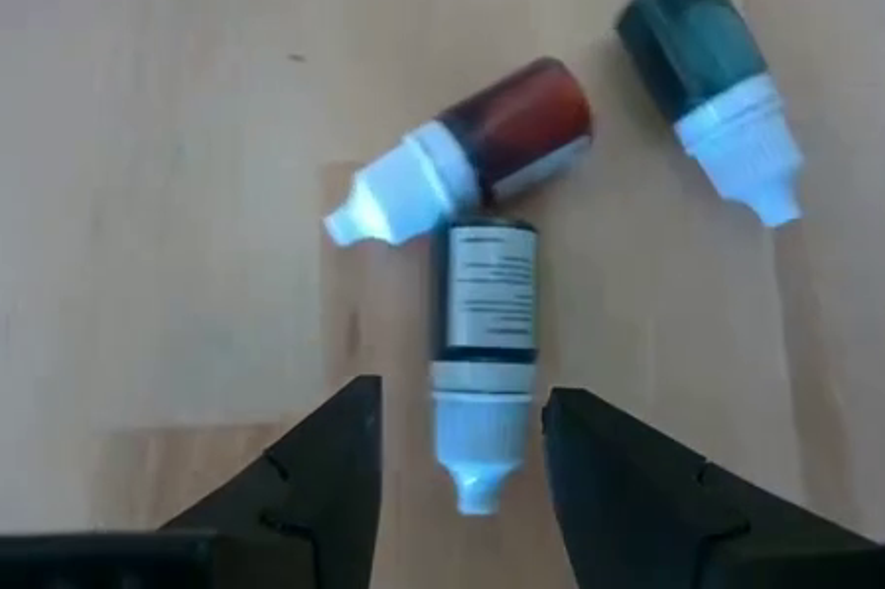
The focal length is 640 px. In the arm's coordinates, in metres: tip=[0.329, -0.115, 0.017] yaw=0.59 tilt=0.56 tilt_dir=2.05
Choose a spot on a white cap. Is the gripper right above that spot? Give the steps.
White cap: at (736, 138)
Going straight down, the gripper lands at: (470, 406)
Error right in the picture: about 0.045 m
Error up in the picture: about 0.043 m
Picture right, in the arm's axes = (cos(yaw), sin(yaw)) = (cos(0.59), sin(0.59)) = (0.831, 0.556)
Picture up, in the arm's axes = (-sin(yaw), cos(yaw)) = (-0.556, 0.831)
Move = error right * picture right + error up * picture up = 0.045 * (0.831, 0.556) + 0.043 * (-0.556, 0.831) = (0.013, 0.061) m
Goal = tip + move = (0.329, -0.115) + (0.013, 0.061) = (0.342, -0.054) m
Distance to move = sqrt(0.013^2 + 0.061^2) = 0.062 m
Lined up (within 0.02 m)? 0.062 >= 0.02, so no
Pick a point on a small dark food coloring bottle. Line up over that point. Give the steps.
Small dark food coloring bottle: at (481, 247)
Going straight down, the gripper lands at: (470, 406)
Error right in the picture: about 0.001 m
Error up in the picture: about 0.025 m
Picture right, in the arm's axes = (cos(yaw), sin(yaw)) = (cos(0.59), sin(0.59)) = (0.831, 0.556)
Picture up, in the arm's axes = (-sin(yaw), cos(yaw)) = (-0.556, 0.831)
Move = error right * picture right + error up * picture up = 0.001 * (0.831, 0.556) + 0.025 * (-0.556, 0.831) = (-0.013, 0.021) m
Goal = tip + move = (0.329, -0.115) + (-0.013, 0.021) = (0.316, -0.094) m
Distance to move = sqrt((-0.013)^2 + 0.021^2) = 0.025 m
Lined up before moving (within 0.02 m)? 0.025 >= 0.02, so no
